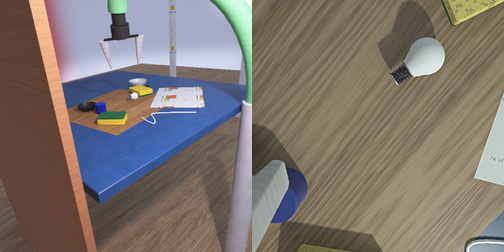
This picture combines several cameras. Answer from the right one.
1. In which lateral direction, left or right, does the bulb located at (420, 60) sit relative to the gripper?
right
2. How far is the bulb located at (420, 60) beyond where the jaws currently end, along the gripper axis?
0.142 m
